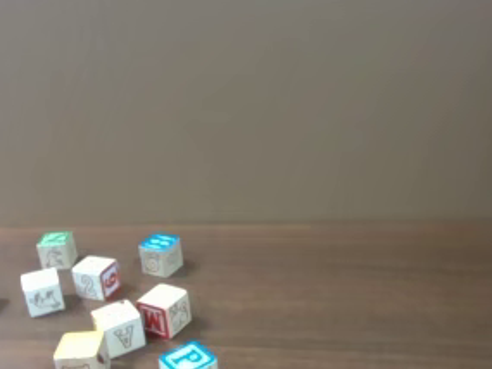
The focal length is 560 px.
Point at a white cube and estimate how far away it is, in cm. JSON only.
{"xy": [114, 318], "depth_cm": 42.5}
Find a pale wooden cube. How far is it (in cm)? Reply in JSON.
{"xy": [80, 356], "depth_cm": 38.6}
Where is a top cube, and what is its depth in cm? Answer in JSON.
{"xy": [161, 249], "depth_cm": 53.0}
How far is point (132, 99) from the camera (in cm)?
59.7
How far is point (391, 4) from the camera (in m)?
0.527
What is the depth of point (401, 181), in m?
0.603
